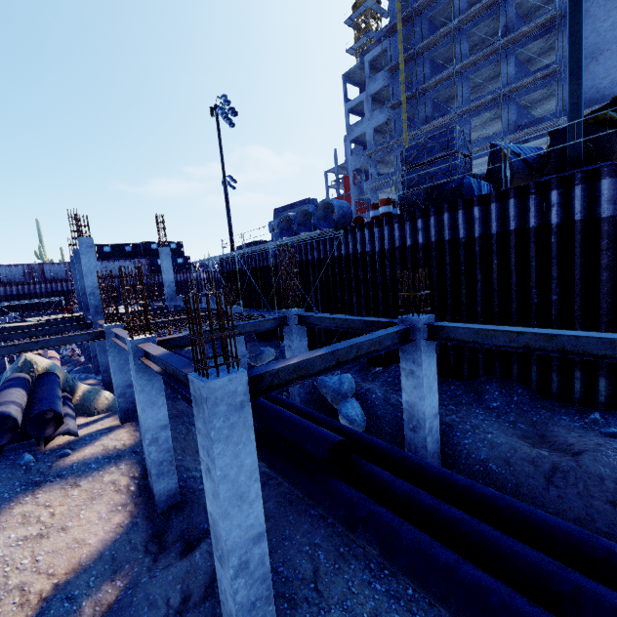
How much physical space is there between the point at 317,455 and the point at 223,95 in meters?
25.2

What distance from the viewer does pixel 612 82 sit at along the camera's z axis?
76.9 feet

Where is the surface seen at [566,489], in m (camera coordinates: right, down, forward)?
(5.32, 3.73, 6.42)

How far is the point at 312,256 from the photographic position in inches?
651

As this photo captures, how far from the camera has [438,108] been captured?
35845 millimetres

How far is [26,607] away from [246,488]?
5987mm

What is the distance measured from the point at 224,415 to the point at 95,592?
5878mm

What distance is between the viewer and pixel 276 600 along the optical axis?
18.9 feet

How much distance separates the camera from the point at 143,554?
24.1 ft

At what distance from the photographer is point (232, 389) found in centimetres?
423

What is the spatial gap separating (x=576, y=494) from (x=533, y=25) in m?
35.5

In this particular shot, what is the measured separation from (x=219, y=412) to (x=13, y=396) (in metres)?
11.7

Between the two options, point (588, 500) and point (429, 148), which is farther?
point (429, 148)

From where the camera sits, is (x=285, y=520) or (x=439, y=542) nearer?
(x=439, y=542)

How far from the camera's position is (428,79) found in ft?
111

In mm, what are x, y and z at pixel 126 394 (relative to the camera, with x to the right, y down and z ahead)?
(-7129, 3388, 12245)

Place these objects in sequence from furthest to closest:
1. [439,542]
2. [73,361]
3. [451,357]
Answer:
[73,361]
[451,357]
[439,542]

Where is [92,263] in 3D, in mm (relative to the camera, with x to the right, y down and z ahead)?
(-10749, -2247, 15556)

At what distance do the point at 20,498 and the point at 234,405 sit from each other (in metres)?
8.57

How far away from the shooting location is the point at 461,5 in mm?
30442

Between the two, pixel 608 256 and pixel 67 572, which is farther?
pixel 608 256

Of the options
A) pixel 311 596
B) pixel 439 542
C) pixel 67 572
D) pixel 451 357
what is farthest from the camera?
pixel 451 357

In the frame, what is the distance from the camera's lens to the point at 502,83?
28.8 m
